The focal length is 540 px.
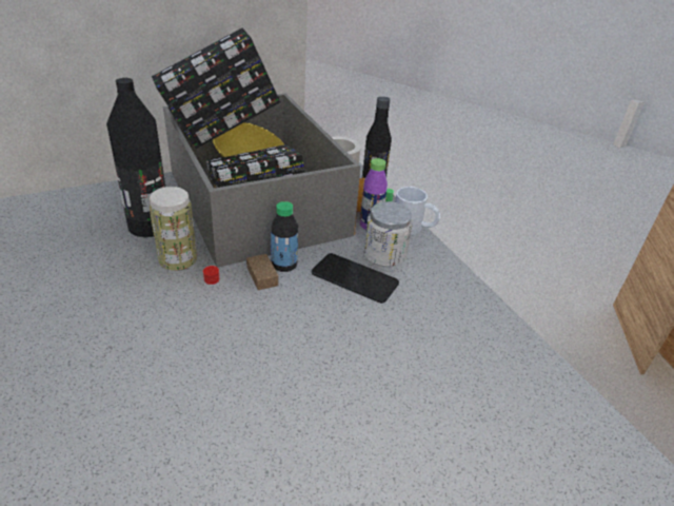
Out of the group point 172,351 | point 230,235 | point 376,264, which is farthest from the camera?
point 376,264

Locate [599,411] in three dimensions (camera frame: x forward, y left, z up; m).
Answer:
(0.828, -0.404, -0.244)

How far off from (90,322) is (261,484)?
0.424 m

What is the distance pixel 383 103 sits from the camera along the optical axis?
1.175 m

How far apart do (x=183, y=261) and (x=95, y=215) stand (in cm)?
28.9

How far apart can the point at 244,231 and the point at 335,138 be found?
0.511m

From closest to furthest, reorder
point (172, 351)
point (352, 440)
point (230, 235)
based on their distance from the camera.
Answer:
point (352, 440) → point (172, 351) → point (230, 235)

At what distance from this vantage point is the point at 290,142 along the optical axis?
1362mm

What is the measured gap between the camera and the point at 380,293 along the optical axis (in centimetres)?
100.3

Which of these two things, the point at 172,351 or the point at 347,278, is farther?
the point at 347,278

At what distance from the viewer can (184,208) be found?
96.5 centimetres

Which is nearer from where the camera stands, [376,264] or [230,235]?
[230,235]

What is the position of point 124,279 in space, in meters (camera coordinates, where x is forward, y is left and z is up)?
(1.000, 0.394, -0.050)

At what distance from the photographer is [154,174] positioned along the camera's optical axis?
40.96 inches

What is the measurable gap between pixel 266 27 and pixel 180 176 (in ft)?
1.931

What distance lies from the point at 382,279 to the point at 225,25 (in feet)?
2.950

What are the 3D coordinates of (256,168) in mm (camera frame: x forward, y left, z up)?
(1024, 153, 161)

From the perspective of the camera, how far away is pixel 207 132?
3.865 ft

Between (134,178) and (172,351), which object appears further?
(134,178)

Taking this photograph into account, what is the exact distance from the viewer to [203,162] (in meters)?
1.338

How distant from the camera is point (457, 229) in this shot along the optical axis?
9.592 ft

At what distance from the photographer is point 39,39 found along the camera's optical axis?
130.7 cm

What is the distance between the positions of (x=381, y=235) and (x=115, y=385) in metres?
0.530
